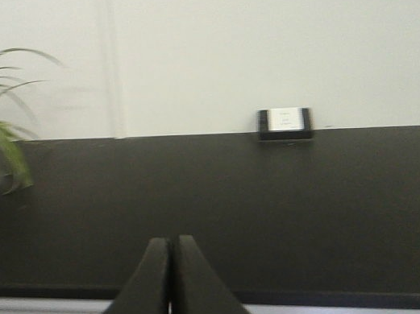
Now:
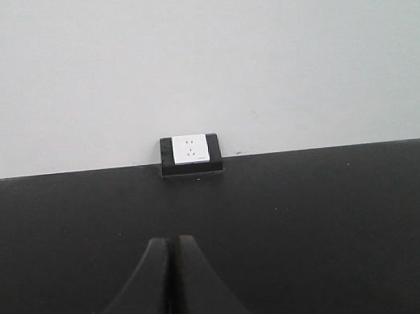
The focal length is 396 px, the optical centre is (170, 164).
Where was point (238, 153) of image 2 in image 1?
[328, 126]
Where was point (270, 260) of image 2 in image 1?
[356, 197]
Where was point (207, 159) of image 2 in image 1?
[300, 128]
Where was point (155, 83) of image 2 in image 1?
[260, 62]
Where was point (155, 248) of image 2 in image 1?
on the gripper
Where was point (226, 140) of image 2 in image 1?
[319, 114]
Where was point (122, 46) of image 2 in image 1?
[234, 30]
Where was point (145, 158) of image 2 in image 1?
[245, 126]
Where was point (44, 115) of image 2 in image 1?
[166, 87]
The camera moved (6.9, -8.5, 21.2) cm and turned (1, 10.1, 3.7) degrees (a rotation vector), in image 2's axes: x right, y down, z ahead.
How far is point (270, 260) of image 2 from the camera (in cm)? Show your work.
Same point in image 1: (356, 197)
Lens distortion: small
Corrected for the turn = (356, 197) rotated by (-1, -10.1, -3.7) degrees = (279, 193)
Shift in y = 193 − 260 = -67 px
Pixels from centre = 193 − 164 = 29 px
Depth = (focal length × move down − pixels from centre × move ahead) ÷ shift = (396 × (-8.5) − 29 × 21.2) ÷ (-67) = (-3366 − 614.8) ÷ (-67) = -3980.8 ÷ (-67) = 59.4 cm
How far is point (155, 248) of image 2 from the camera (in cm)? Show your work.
Same point in image 1: it moves with the camera, so can't triangulate
Depth ≈ 11.1 cm
